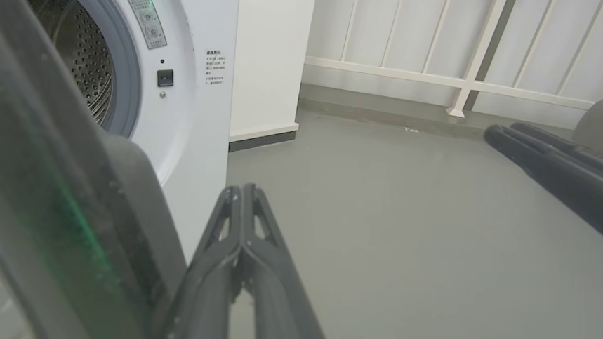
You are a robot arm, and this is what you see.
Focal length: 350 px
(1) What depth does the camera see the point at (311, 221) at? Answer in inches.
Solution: 41.0 inches
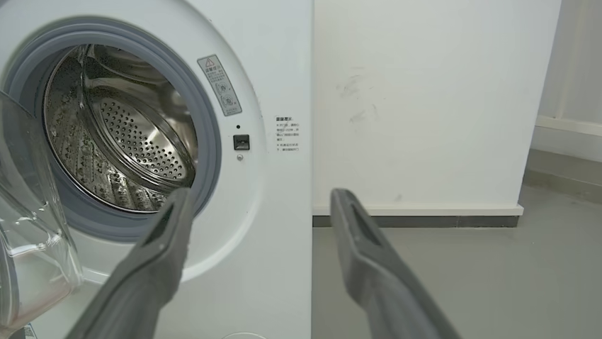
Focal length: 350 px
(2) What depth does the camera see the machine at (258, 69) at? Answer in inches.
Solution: 17.4 inches
